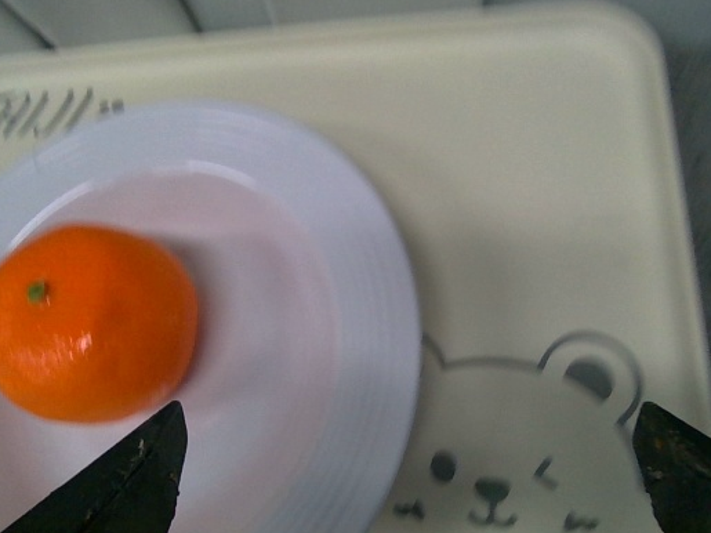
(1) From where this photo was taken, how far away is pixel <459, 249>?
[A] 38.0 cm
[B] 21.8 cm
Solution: B
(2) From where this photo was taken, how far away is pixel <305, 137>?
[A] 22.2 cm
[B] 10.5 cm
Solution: A
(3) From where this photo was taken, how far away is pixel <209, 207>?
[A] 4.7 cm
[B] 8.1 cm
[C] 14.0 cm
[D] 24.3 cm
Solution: D
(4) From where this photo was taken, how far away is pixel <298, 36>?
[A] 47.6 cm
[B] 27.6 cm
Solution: B
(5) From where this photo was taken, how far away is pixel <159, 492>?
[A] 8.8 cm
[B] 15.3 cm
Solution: A
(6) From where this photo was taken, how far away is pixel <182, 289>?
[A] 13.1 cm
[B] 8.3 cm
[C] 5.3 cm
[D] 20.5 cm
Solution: D
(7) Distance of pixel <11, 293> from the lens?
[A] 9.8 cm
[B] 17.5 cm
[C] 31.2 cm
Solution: B
